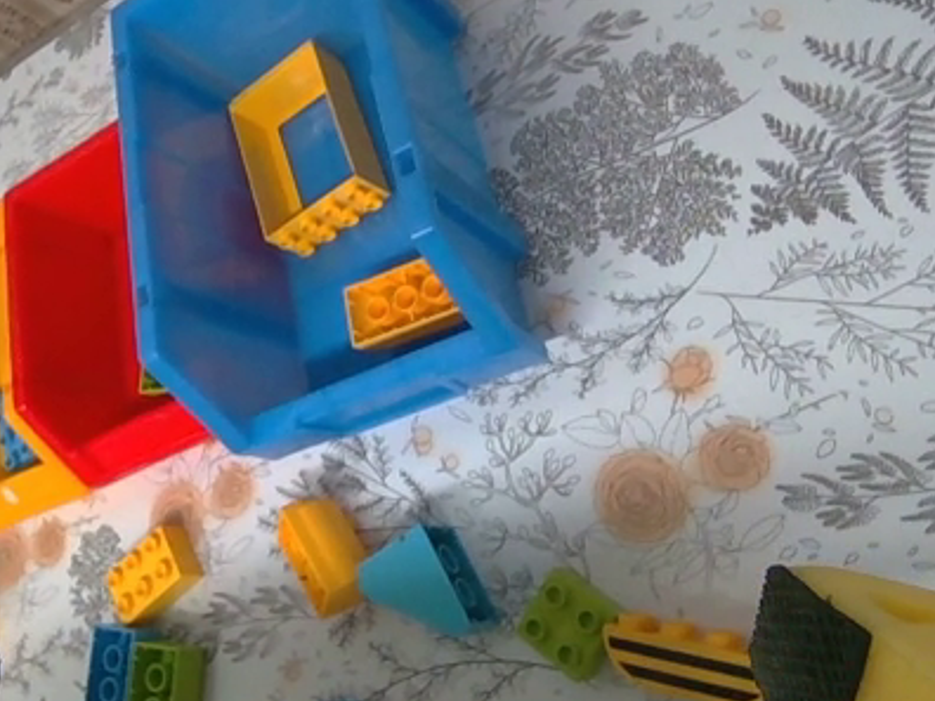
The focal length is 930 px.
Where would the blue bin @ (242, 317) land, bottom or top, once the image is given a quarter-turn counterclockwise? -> bottom
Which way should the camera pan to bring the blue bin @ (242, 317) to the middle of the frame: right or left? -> left
